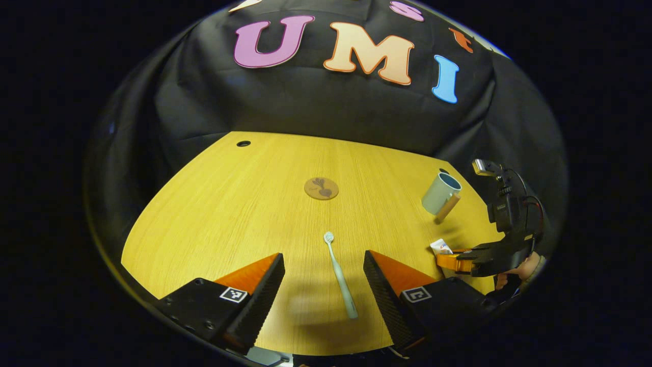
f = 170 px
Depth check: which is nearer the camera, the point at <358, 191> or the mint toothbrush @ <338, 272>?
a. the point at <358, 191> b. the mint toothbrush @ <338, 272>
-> b
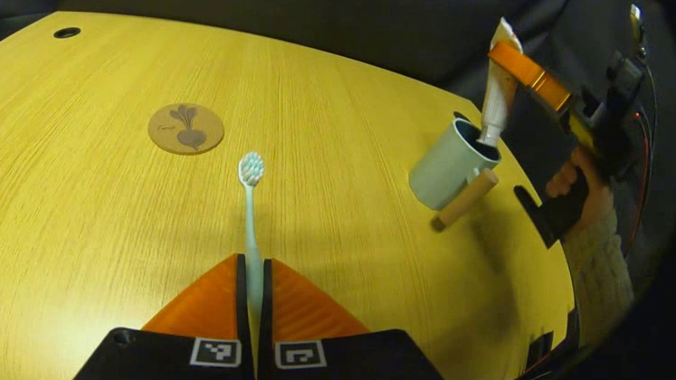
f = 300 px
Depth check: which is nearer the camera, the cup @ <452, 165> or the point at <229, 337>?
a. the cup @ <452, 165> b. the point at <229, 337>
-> b
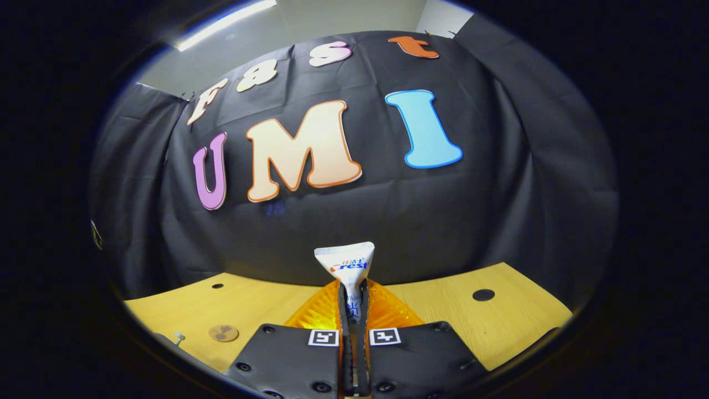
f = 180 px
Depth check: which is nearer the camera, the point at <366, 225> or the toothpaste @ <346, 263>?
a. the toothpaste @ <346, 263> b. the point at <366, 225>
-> a
